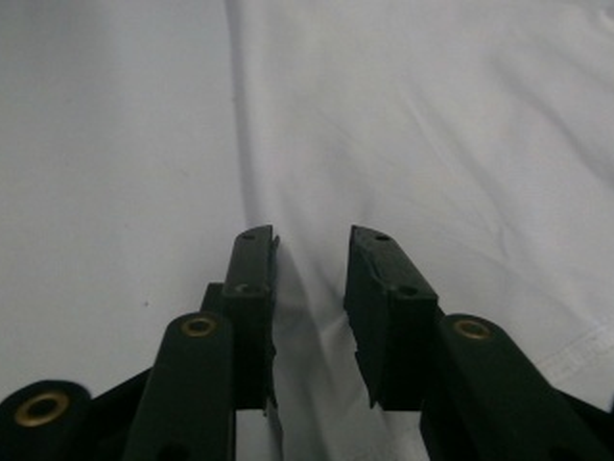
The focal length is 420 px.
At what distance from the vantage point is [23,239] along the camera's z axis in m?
0.106

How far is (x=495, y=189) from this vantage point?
0.130m

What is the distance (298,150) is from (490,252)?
6.1cm

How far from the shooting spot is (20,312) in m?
0.098

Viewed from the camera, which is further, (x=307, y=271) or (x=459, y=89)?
(x=459, y=89)

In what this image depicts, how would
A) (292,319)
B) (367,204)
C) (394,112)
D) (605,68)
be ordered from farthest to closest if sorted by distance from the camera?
(605,68)
(394,112)
(367,204)
(292,319)

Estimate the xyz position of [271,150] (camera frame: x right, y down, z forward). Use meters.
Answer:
(-0.011, -0.024, 0.125)

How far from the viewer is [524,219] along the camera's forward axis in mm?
126

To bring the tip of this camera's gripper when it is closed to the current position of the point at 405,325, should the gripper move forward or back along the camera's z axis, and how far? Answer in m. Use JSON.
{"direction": "back", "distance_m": 0.047}

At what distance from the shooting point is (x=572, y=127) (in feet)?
0.487

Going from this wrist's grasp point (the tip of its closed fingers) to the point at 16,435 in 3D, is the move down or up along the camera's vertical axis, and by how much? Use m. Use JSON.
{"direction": "down", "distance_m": 0.018}

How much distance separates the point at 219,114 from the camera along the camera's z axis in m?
0.134

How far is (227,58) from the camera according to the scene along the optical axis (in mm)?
145

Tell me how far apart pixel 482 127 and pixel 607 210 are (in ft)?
0.142

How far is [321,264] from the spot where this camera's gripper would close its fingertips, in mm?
13

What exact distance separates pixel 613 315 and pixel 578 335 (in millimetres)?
12

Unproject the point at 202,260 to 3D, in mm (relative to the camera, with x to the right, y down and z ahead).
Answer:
(-29, 8, 111)

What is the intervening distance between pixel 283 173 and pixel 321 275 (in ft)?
0.122

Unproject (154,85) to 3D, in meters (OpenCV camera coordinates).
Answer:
(-0.051, -0.048, 0.135)

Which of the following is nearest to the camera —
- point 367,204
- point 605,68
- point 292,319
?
point 292,319

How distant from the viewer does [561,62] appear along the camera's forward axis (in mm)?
164

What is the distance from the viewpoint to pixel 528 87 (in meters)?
0.154

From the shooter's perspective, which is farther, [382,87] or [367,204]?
[382,87]

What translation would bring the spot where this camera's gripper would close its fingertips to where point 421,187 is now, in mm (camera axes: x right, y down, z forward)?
(35, -19, 14)

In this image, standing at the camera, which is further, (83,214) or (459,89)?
(459,89)

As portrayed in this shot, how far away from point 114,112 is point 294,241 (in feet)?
0.246
